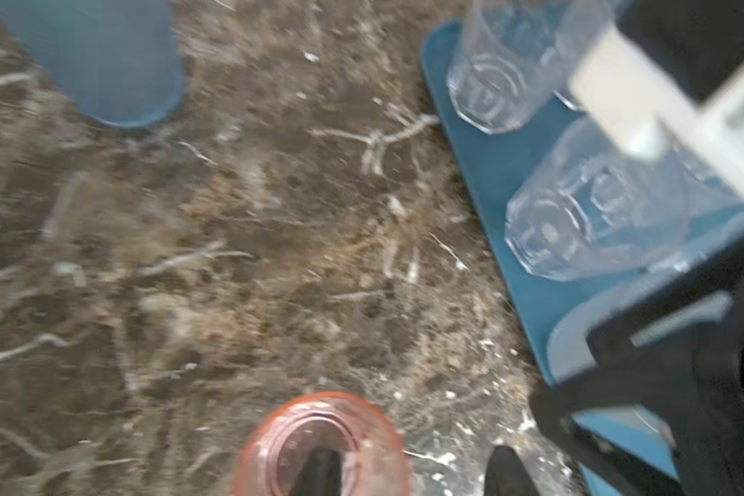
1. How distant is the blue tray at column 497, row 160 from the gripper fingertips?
about 27.9 centimetres
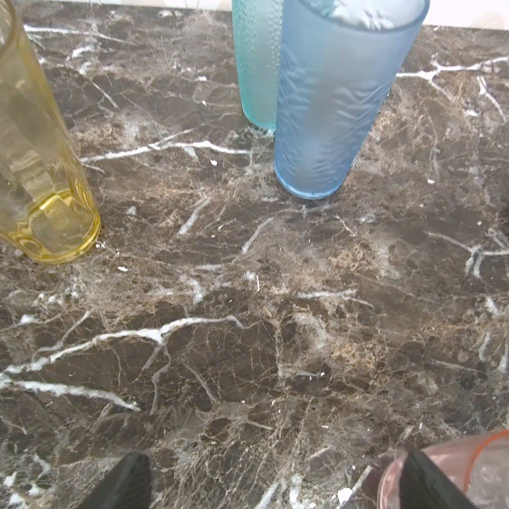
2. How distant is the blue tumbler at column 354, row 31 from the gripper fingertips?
about 19.1 centimetres
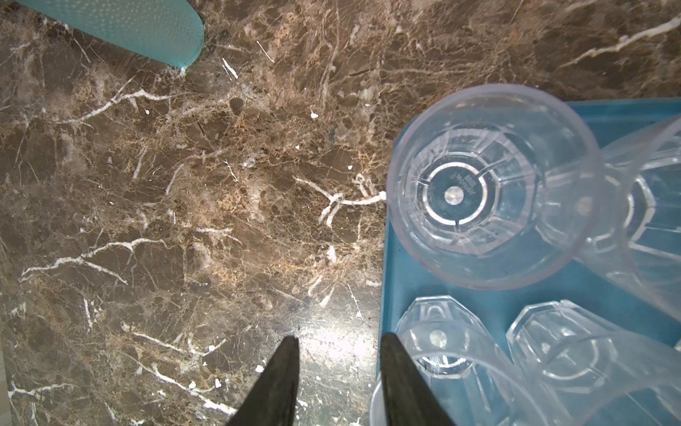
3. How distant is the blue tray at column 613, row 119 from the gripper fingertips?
about 22.2 centimetres
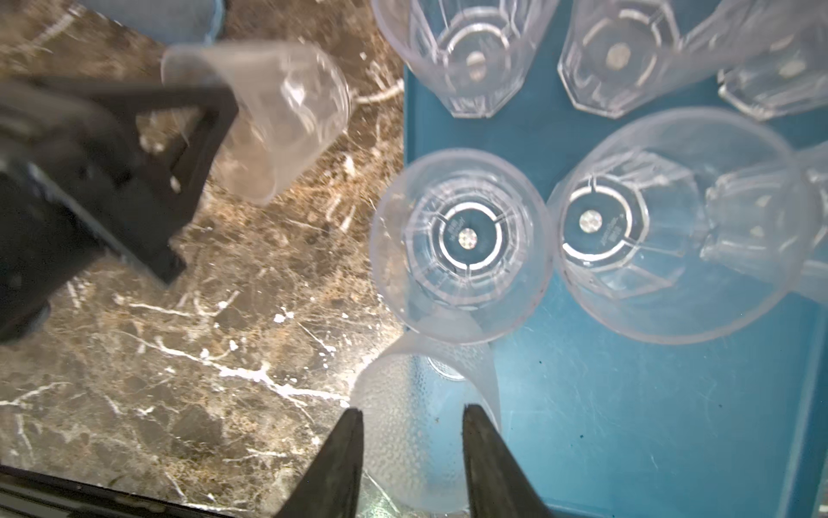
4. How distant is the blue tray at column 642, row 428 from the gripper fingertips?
about 20.9 centimetres
